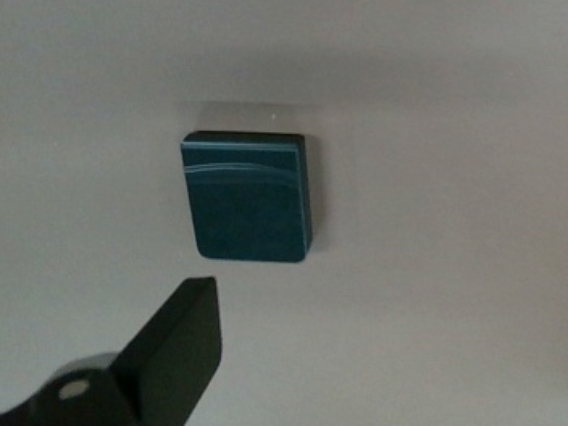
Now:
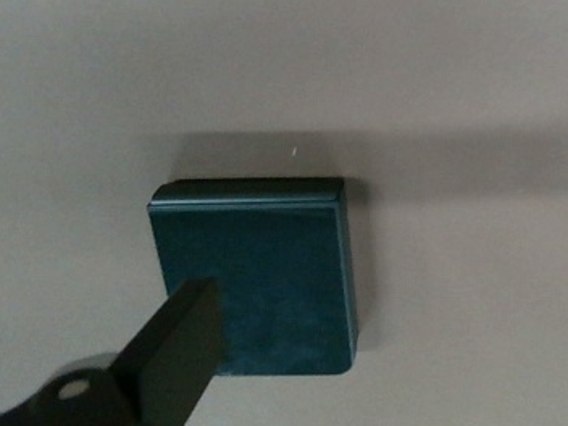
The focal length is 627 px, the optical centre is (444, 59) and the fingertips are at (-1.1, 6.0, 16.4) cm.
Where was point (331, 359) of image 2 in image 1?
[291, 251]
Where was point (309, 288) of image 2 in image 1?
[279, 203]
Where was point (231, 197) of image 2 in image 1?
[234, 141]
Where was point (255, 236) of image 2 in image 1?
[246, 166]
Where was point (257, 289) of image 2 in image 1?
[246, 201]
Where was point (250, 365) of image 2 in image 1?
[235, 252]
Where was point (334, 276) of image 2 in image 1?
[295, 197]
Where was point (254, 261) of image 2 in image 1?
[245, 182]
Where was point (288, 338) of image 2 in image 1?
[262, 235]
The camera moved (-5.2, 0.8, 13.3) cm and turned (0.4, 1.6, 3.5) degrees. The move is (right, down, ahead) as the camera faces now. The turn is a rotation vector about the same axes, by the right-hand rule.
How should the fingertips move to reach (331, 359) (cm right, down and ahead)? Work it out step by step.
Match in image 1: (291, 251)
Lens distortion: small
Corrected for the turn = (291, 251) rotated by (-0.4, -1.6, -3.5) degrees = (284, 267)
Disparity in y = 267 - 359 = -92 px
Pixels from centre = 267 - 59 = 208 px
Depth = (focal length * move down - pixels from centre * move ahead) / disparity = (627 * 0.8 - 208 * 13.3) / (-92) = (501.6 - 2766.4) / (-92) = -2264.8 / (-92) = 24.6 cm
Right of the camera = (x - centre x) * depth / focal length = (331 - 444) * 24.6 / 627 = -4.4 cm
Down from the camera = (y - centre y) * depth / focal length = (359 - 59) * 24.6 / 627 = 11.8 cm
Offset = (right, down, depth) - fingertips = (-4.4, 11.8, 24.6) - (-1.1, 6.0, 16.4) = (-3.3, 5.8, 8.2) cm
Between the fingers? no
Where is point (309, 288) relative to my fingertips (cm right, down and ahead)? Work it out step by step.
Match in image 1: (279, 203)
Lens distortion: small
Corrected for the turn = (279, 203) rotated by (-0.4, -1.6, -3.5) degrees = (269, 219)
Disparity in y = 219 - 288 = -69 px
Pixels from centre = 219 - 59 = 160 px
Depth = (focal length * move down - pixels from centre * move ahead) / disparity = (627 * 0.8 - 160 * 13.3) / (-69) = (501.6 - 2128) / (-69) = -1626.4 / (-69) = 23.6 cm
Right of the camera = (x - centre x) * depth / focal length = (309 - 444) * 23.6 / 627 = -5.1 cm
Down from the camera = (y - centre y) * depth / focal length = (288 - 59) * 23.6 / 627 = 8.6 cm
Offset = (right, down, depth) - fingertips = (-5.1, 8.6, 23.6) - (-1.1, 6.0, 16.4) = (-4.0, 2.6, 7.2) cm
Between the fingers? no
